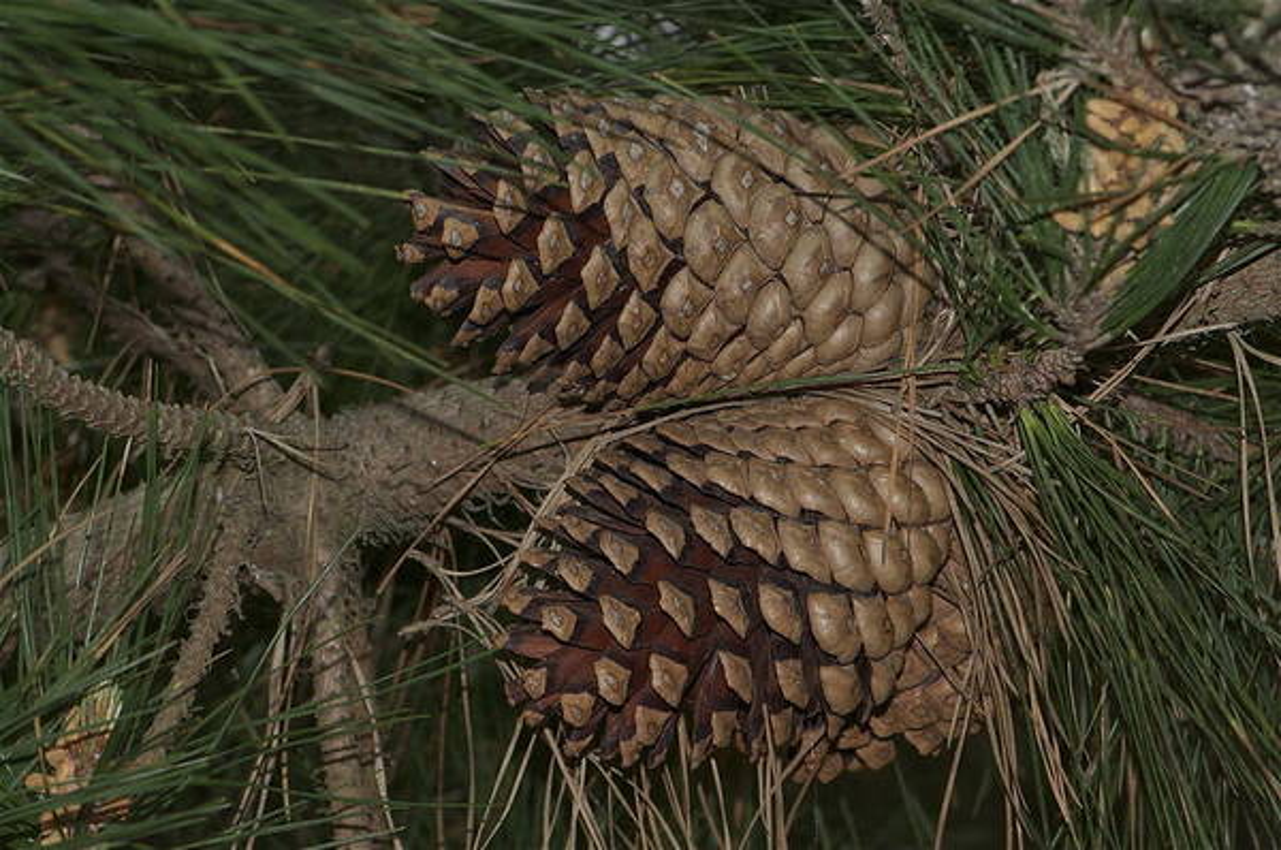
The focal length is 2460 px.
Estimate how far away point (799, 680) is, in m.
0.58
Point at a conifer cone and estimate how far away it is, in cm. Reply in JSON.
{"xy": [673, 250], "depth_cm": 57.4}
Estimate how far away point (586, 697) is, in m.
0.57
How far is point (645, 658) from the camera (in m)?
0.57
